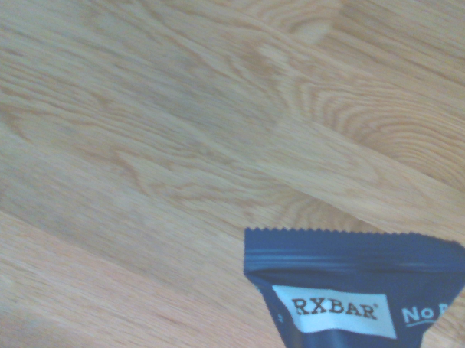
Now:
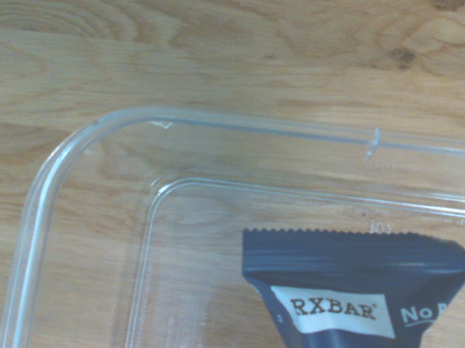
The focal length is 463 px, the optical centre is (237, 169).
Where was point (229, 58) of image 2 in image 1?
out of view
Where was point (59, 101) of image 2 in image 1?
[412, 219]
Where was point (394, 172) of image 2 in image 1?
out of view
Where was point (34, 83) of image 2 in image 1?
[397, 200]
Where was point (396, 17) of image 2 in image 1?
out of view
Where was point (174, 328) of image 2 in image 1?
out of view
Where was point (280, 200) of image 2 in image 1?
out of view
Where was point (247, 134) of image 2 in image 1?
out of view
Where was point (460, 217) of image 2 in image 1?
out of view
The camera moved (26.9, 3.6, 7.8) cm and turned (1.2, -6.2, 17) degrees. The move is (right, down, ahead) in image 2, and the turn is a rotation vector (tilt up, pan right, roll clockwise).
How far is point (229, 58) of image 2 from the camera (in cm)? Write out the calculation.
In image 1: out of view, so can't triangulate
Depth by eye ~ 24.9 cm
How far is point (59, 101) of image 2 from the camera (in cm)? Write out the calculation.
In image 1: (412, 219)
Lens distortion: small
Without the rotation = (412, 219) rotated by (-1.2, 6.2, -17) degrees = (481, 168)
Disparity in x = 481 - 59 = 422 px
Pixels from centre = 481 - 237 = 244 px
Depth = (focal length * move right - pixels from centre * move ahead) / disparity = (463 * 26.9 - 244 * 7.8) / 422 = (12454.7 - 1903.2) / 422 = 10551.5 / 422 = 25.0 cm
